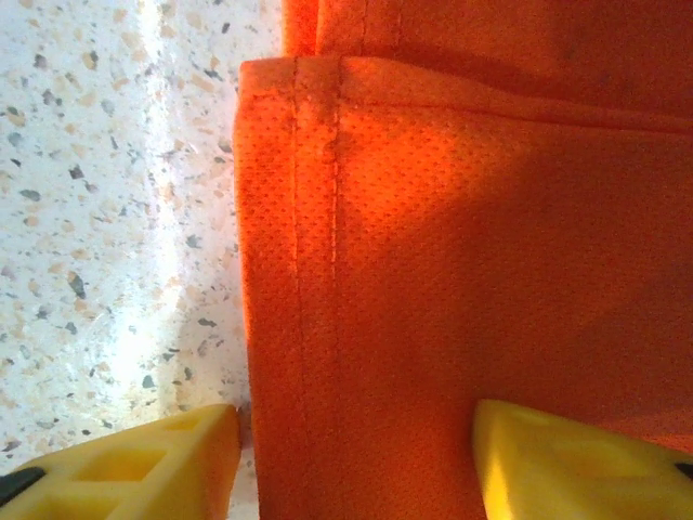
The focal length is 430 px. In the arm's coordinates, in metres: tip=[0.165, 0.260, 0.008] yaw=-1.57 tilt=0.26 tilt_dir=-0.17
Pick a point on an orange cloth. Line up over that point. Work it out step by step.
Orange cloth: at (466, 216)
Going straight down, the gripper lands at: (354, 421)
Gap right in the image: about 0.022 m
Gap up in the image: about 0.045 m
Image right, in the arm's axes = (cos(yaw), sin(yaw)) = (cos(-1.57), sin(-1.57)) = (0.001, -1.000)
Image up, in the arm's axes = (-sin(yaw), cos(yaw)) = (1.000, 0.001)
Move = gap right * image right + gap up * image up = 0.022 * (0.001, -1.000) + 0.045 * (1.000, 0.001) = (0.045, -0.022) m
Target = tip + move = (0.165, 0.260) + (0.045, -0.022) = (0.210, 0.238) m
Length of the move = sqrt(0.045^2 + (-0.022)^2) = 0.050 m
Lined up already (within 0.02 m)? 0.050 >= 0.02, so no
